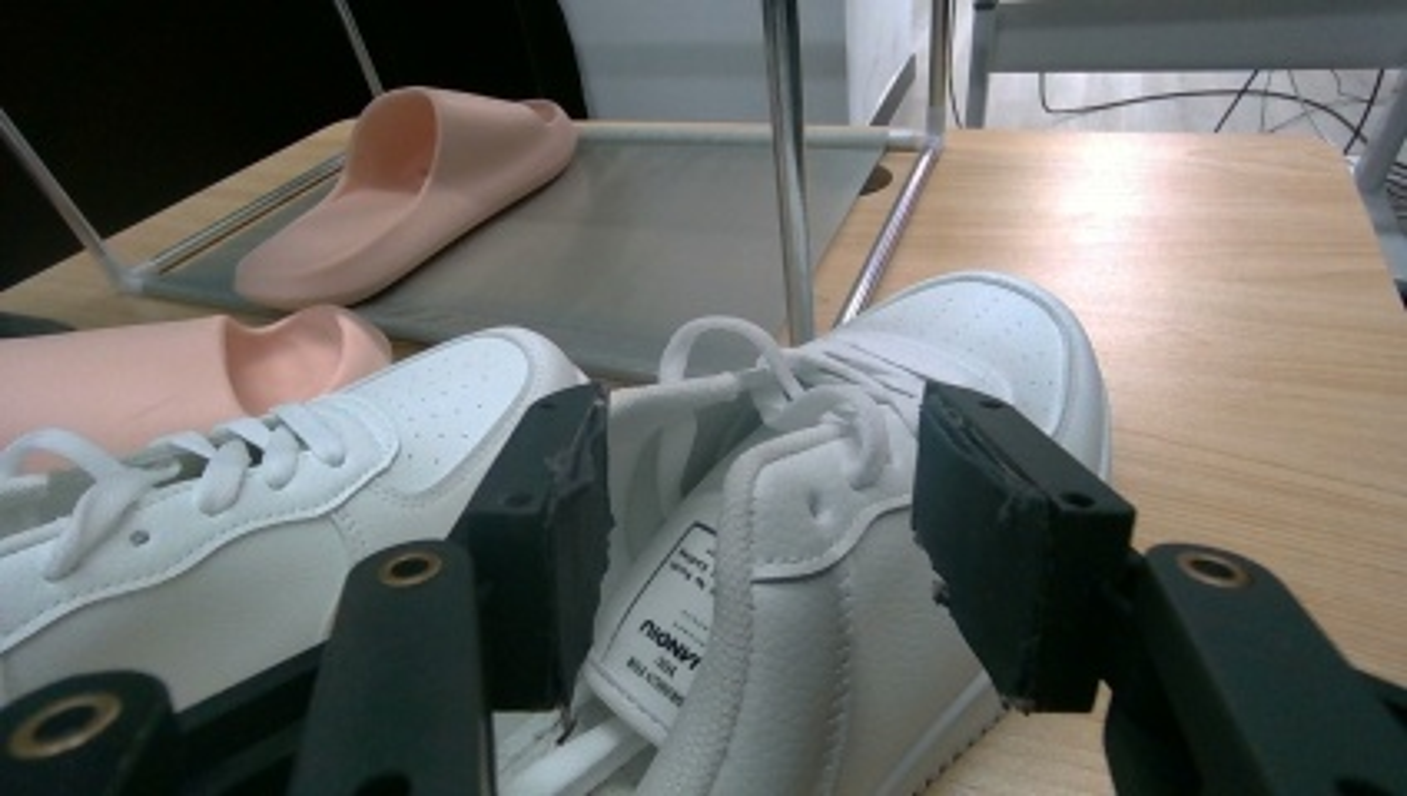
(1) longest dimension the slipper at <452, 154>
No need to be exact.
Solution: 20 centimeters
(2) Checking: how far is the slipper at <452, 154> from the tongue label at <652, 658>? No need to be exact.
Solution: 36 centimeters
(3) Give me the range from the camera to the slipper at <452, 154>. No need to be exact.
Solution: 43 centimeters
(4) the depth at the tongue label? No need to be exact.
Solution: 16 centimeters
